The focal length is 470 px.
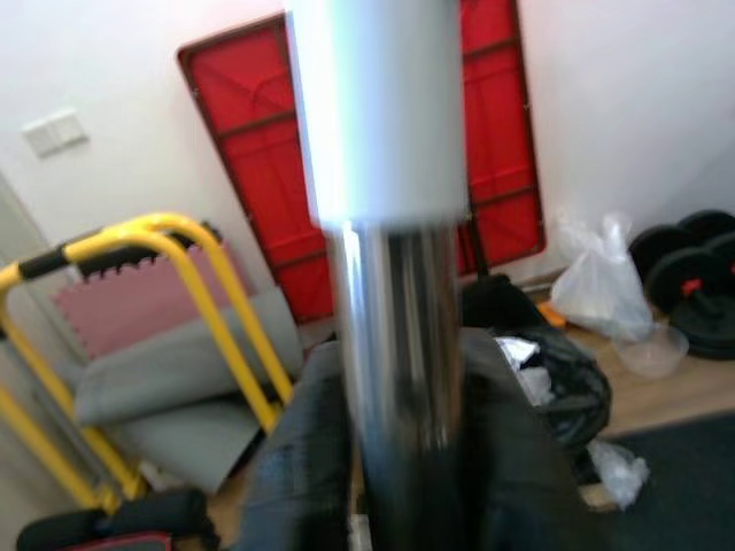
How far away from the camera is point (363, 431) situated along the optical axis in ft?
0.223

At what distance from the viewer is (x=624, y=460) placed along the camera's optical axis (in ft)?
3.139

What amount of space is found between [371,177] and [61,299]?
4.994 ft

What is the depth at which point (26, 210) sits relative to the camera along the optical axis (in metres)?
1.277

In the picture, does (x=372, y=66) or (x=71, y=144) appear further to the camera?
(x=71, y=144)

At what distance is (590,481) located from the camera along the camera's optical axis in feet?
3.153

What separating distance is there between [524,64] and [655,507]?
3.540 feet

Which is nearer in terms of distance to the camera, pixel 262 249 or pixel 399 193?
pixel 399 193

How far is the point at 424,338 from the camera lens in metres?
0.065

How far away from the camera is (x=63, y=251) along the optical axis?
952mm

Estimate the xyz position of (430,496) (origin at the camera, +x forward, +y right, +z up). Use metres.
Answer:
(0.066, 0.008, -0.031)

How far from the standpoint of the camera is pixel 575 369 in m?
0.996

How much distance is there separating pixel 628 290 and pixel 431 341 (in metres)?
1.416

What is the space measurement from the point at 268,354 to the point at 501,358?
1155 millimetres

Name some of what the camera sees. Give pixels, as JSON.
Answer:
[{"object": "pole", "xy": [397, 344]}]

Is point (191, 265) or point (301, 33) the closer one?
point (301, 33)

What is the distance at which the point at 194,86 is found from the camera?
1.152 m

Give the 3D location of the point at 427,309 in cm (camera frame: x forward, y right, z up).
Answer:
(6.5, 0.7, -0.5)
